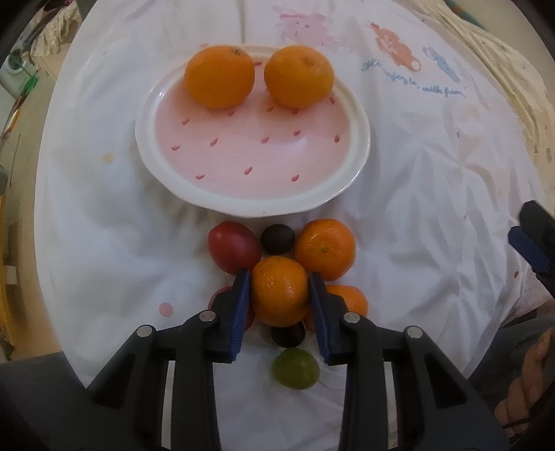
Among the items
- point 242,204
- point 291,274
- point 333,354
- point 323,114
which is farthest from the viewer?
point 323,114

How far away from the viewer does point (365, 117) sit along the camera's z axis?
0.555 feet

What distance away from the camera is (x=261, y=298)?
0.107 metres

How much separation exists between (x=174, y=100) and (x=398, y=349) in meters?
0.230

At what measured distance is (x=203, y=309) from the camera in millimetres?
132

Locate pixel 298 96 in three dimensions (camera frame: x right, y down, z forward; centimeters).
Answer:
(1.7, -10.6, 15.7)

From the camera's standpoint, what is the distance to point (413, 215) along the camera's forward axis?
0.176 meters

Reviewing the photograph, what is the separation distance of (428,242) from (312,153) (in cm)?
13.8

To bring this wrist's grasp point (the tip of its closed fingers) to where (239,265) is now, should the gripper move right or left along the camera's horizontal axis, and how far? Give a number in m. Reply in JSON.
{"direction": "left", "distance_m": 0.024}

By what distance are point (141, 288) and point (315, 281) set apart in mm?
118

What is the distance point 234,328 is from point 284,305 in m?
0.036

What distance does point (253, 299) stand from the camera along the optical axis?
0.363 feet

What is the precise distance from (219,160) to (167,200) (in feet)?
0.169

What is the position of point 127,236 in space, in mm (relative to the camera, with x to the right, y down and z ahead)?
(-110, 10, 127)

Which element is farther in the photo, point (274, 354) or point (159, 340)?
point (274, 354)

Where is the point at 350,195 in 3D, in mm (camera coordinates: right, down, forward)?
(59, -23, 169)

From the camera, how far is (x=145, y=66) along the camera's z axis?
155 mm

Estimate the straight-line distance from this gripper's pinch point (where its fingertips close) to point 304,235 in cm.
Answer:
3.3

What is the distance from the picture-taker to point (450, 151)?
20.5 centimetres

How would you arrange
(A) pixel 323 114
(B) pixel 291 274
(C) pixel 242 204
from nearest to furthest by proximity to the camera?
(B) pixel 291 274, (C) pixel 242 204, (A) pixel 323 114

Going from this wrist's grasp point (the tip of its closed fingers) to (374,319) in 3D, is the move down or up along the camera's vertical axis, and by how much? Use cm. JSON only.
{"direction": "down", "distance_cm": 4.1}

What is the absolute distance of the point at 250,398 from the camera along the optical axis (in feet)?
0.372

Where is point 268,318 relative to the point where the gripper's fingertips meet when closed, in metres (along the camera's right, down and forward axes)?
(-0.005, 0.018, -0.021)

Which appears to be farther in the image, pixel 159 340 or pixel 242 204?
pixel 242 204

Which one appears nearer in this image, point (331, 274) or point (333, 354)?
point (333, 354)

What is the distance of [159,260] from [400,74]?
1.234 ft

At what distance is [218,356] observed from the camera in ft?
0.210
